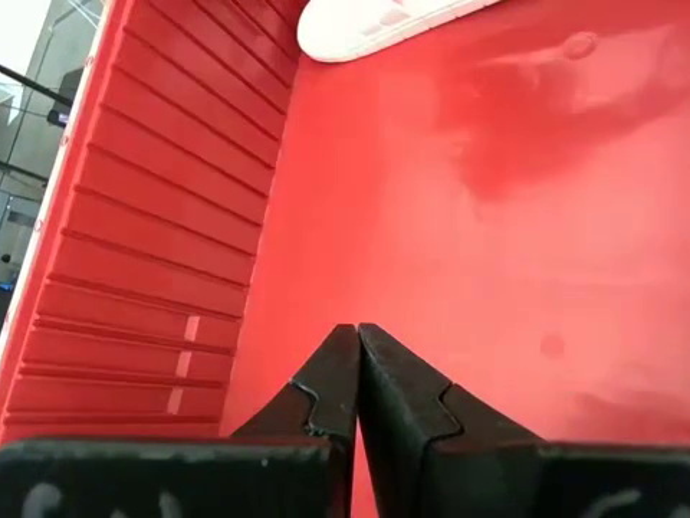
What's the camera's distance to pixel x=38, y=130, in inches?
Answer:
It's roughly 125.6 in from the lens.
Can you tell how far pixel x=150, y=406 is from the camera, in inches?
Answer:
14.8 in from the camera.
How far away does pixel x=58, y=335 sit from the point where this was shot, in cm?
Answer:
Pixel x=58, y=335 sits about 31.9 cm away.
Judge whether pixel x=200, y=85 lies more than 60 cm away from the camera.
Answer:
Nope
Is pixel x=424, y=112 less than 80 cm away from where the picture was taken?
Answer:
Yep
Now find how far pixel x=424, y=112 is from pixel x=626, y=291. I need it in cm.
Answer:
21.5 cm or so.
